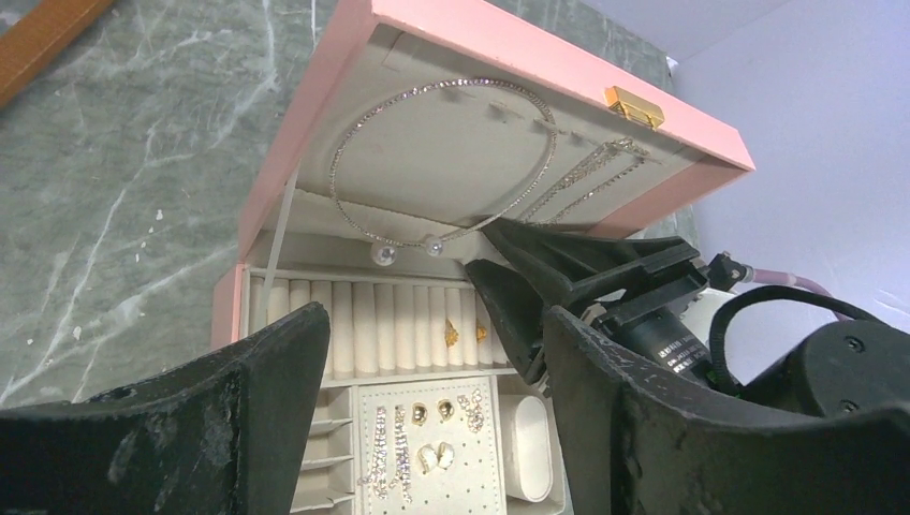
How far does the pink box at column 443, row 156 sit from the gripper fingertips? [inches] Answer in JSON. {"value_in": 3.7}
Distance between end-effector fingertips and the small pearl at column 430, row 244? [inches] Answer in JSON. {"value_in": 5.4}
